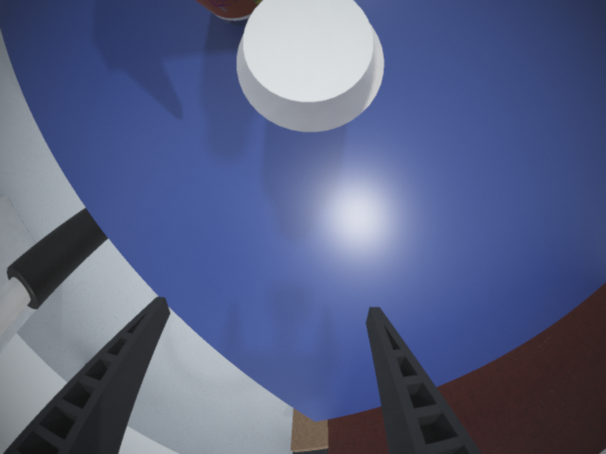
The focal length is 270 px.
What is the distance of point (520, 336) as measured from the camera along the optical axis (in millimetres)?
281

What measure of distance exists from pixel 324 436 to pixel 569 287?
5.054ft

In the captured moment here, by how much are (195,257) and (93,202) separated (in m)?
0.122

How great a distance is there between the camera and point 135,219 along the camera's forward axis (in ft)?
0.704

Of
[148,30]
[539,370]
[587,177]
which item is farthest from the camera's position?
[539,370]

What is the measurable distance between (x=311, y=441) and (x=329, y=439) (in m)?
1.203

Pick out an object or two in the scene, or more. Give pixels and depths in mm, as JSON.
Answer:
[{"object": "bottle", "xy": [310, 62], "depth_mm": 53}]

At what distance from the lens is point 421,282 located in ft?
0.768

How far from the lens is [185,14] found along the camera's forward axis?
0.448 feet

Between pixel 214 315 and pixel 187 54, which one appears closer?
pixel 187 54

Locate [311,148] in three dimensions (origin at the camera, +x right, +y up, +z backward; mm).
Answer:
(6, 55, -183)

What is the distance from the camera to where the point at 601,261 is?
22.0cm

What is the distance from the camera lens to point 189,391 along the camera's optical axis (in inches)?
69.31

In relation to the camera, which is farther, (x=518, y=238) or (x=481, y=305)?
(x=481, y=305)

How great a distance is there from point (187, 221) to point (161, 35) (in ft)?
0.502

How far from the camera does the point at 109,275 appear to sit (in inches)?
48.11

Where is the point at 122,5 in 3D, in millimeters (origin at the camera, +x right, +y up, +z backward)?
(-142, 175, -126)

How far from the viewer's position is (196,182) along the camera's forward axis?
19.7cm
